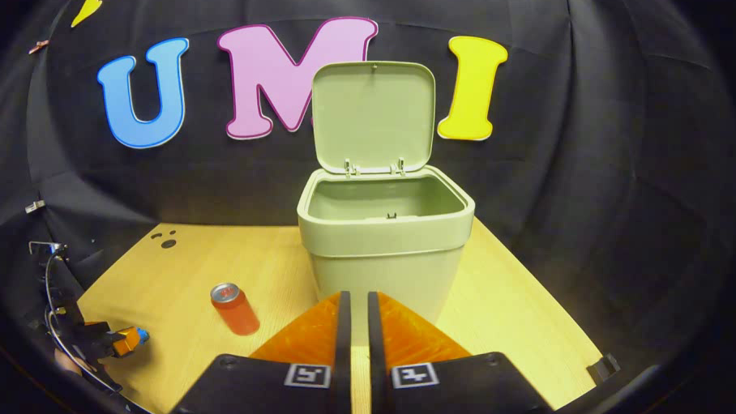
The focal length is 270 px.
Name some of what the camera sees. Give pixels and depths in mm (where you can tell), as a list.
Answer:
- bin (385, 249): 256 mm
- cable (51, 290)
- can (235, 308): 346 mm

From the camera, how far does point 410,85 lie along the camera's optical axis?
1.158ft

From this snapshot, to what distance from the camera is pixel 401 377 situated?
0.068m

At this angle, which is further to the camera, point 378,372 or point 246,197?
point 246,197

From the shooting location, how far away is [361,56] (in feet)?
1.498

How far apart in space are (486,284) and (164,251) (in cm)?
87.5

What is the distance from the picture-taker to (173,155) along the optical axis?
547 mm

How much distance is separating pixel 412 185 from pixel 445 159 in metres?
0.265

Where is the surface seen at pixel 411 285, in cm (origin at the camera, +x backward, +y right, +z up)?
(-29.2, 5.1, -10.5)

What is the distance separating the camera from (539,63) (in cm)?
47.5

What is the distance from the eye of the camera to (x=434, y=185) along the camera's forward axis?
1.285ft

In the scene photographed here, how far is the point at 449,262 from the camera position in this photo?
10.98 inches

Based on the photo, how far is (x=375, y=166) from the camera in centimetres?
41.7

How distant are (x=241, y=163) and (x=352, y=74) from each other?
0.402 m

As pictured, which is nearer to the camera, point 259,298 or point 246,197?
point 259,298

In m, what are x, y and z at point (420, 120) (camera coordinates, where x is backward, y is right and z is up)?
(-0.386, 0.084, 0.153)

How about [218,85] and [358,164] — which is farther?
[218,85]

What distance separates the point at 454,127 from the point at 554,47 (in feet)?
1.402
